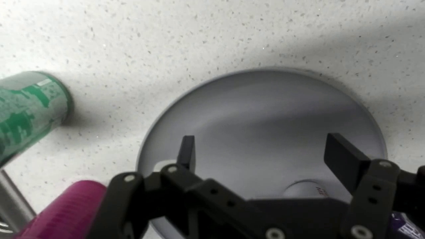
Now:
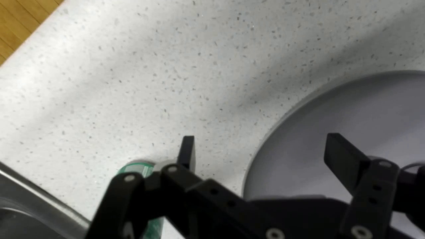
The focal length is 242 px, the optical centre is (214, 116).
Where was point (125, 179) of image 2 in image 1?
on the gripper
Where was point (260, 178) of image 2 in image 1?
[166, 141]
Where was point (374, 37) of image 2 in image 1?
[310, 39]
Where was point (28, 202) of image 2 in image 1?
out of view
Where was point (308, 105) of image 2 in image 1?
[232, 80]
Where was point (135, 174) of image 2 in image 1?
on the gripper
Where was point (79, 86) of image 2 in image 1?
out of view
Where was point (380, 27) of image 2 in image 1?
[318, 33]
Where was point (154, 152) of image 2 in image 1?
[66, 72]
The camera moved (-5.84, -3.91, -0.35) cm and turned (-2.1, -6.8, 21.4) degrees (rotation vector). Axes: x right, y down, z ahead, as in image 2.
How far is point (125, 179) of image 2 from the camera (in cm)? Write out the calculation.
In image 1: it moves with the camera, so can't triangulate
Depth ≈ 10.6 cm
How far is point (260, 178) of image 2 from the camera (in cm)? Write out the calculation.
In image 1: (166, 141)
Lens distortion: small
With the camera's turn undone = (166, 141) rotated by (2.1, 6.8, -21.4) degrees = (205, 142)
Parallax in x = 205 - 260 = -55 px
Pixels from centre = 205 - 214 = -9 px
Depth = (focal length × move right - pixels from centre × move ahead) / parallax = (242 × (-5.84) - (-9) × (-0.35)) / (-55) = (-1413.28 - 3.15) / (-55) = -1416.43 / (-55) = 25.8 cm
